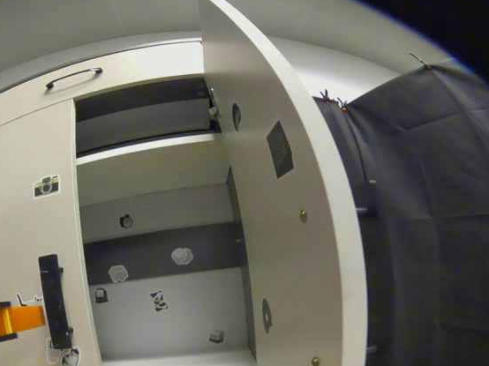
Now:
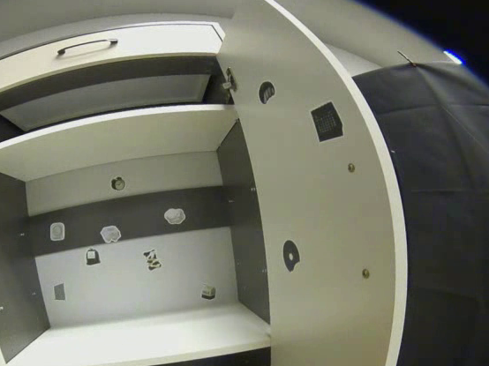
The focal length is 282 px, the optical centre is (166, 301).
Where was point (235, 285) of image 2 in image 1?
[244, 329]
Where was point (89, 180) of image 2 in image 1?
[96, 218]
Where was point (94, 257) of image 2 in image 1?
[102, 296]
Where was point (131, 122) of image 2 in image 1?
[121, 161]
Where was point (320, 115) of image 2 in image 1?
[274, 142]
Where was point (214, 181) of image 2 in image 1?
[224, 217]
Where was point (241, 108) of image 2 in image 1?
[225, 136]
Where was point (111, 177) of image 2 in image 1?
[119, 215]
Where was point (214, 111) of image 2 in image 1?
[207, 141]
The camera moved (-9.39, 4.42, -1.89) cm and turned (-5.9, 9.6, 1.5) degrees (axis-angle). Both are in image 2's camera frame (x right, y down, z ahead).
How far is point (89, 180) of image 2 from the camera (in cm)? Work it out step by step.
Same point in image 1: (96, 218)
Lens distortion: too large to triangulate
Depth by eye ~ 61.7 cm
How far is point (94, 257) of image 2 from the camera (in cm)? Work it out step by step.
Same point in image 1: (102, 296)
Lens distortion: too large to triangulate
Depth by eye ~ 66.1 cm
